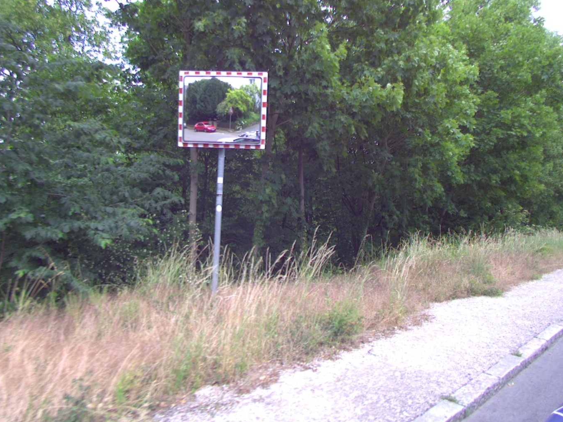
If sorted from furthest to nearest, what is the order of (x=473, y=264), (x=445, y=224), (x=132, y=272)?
(x=445, y=224) → (x=473, y=264) → (x=132, y=272)

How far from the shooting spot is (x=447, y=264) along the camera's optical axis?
334 inches

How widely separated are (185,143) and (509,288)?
259 inches

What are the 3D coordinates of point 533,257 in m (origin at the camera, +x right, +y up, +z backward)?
(6.35, -1.13, -11.23)

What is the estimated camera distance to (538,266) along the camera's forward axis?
11038 mm

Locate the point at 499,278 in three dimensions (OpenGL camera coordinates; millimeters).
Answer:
(4346, -1298, -8806)

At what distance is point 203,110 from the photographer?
516 centimetres

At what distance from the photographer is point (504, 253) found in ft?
35.2

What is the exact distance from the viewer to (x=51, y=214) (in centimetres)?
565

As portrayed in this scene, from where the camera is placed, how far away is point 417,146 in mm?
11646

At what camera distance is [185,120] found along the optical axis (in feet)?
16.9

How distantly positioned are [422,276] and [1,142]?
23.9ft

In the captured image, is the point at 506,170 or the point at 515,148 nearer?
the point at 506,170

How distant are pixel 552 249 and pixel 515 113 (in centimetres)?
443

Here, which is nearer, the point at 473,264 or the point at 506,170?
the point at 473,264

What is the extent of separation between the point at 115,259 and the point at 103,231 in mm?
2885

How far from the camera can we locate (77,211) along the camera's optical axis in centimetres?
603

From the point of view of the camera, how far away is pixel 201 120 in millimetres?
5217

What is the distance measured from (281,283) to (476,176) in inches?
337

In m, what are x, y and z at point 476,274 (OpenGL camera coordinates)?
(3.90, -1.24, -8.80)

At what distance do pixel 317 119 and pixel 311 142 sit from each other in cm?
159

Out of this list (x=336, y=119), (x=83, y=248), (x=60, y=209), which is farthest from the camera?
(x=336, y=119)

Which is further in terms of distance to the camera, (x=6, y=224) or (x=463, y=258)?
(x=463, y=258)
